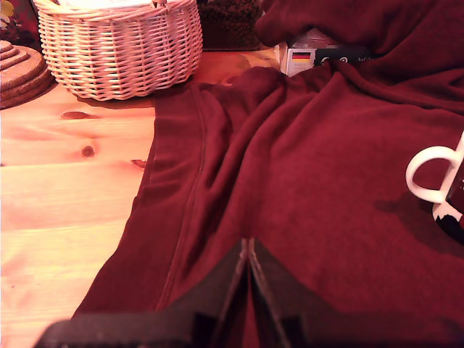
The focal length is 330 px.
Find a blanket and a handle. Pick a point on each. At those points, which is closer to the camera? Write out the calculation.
Blanket: at (292, 163), depth ≈ 32.6 cm
Handle: at (436, 196), depth ≈ 27.5 cm
Compare the depths: 27.5 < 32.6
Closer: handle
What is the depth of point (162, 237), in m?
0.26
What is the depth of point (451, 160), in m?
0.26
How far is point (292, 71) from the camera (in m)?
0.51
